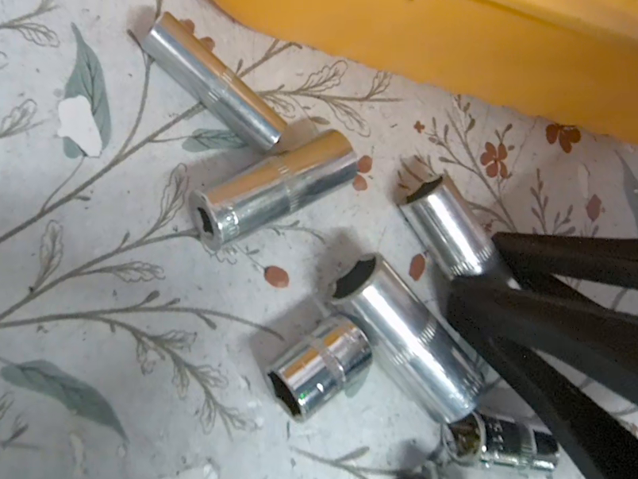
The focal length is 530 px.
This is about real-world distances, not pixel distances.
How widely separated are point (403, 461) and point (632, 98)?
11.7cm

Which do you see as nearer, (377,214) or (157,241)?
(157,241)

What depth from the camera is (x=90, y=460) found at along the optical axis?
0.12 metres

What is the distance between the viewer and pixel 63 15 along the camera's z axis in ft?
0.43

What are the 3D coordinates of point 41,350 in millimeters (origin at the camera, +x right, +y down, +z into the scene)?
(-68, 26, 122)

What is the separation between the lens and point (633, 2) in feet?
0.79

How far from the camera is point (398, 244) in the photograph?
0.572ft

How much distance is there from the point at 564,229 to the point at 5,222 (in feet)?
0.60

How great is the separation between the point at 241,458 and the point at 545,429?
0.330ft

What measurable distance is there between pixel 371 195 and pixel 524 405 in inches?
3.20

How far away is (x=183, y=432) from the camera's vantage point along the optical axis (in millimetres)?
137

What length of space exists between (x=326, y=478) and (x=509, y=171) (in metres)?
0.11

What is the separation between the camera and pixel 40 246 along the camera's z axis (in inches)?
4.85

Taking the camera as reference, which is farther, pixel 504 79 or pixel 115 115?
pixel 504 79

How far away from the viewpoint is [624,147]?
0.753 feet

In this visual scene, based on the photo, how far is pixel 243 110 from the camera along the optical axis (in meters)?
0.15

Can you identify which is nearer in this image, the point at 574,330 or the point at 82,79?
the point at 82,79

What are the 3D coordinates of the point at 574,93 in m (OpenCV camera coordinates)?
(0.072, -0.041, 0.174)

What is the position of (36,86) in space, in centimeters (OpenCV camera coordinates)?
(-7.4, -3.8, 12.6)

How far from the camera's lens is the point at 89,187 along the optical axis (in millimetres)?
130
